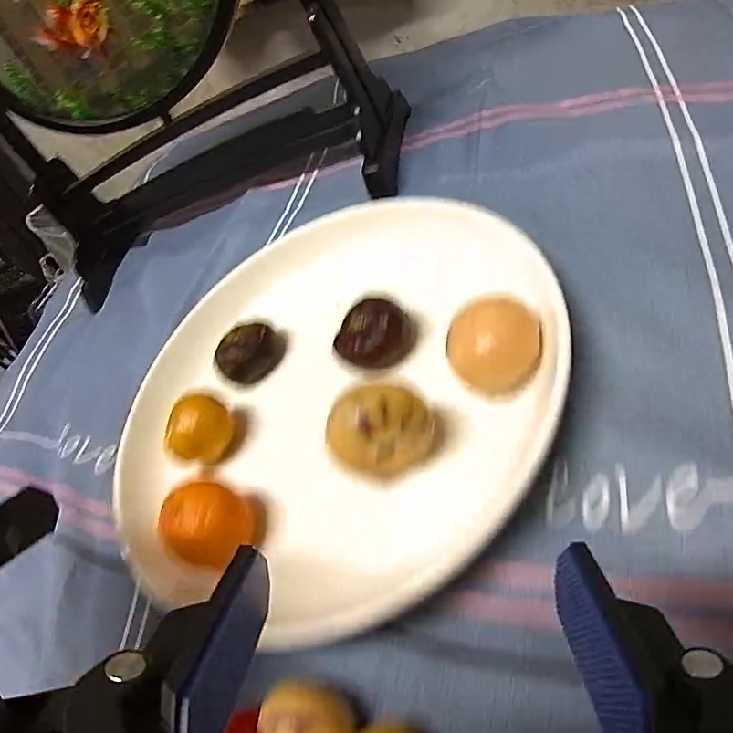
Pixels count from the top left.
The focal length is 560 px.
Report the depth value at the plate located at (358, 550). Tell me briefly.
Maybe 0.237 m.

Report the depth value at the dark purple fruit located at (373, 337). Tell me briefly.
Maybe 0.276 m.

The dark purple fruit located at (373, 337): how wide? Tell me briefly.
The dark purple fruit located at (373, 337): about 0.038 m.

